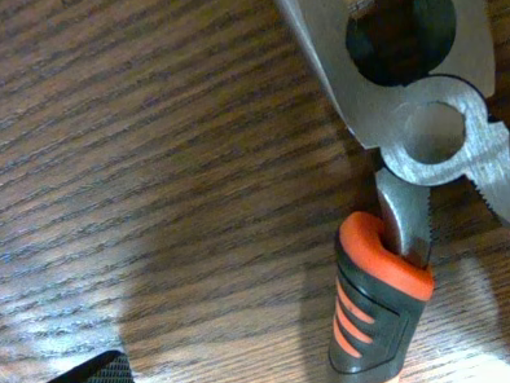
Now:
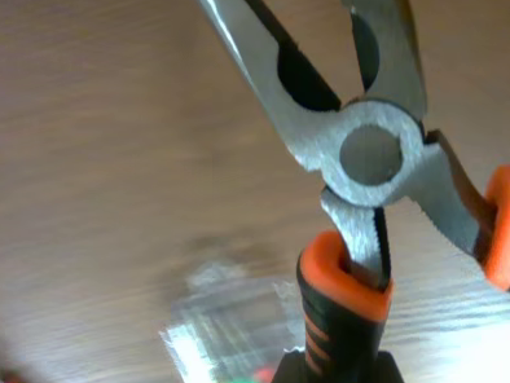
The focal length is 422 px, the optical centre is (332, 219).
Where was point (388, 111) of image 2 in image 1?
moved
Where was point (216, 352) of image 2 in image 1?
out of view
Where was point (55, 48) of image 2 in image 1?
out of view
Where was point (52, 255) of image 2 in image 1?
out of view
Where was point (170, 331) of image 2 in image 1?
out of view
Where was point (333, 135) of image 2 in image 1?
moved
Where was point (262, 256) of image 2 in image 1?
out of view
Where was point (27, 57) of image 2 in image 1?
out of view
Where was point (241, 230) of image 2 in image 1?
out of view
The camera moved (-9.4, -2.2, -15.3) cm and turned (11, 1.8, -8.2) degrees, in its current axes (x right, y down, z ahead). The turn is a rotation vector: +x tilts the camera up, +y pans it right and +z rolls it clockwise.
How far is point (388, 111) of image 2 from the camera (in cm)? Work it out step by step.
Same point in image 1: it moved, so can't triangulate
Depth ~ 6.8 cm
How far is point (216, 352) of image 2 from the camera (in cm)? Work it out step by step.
Same point in image 1: out of view, so can't triangulate
Depth ~ 24.0 cm
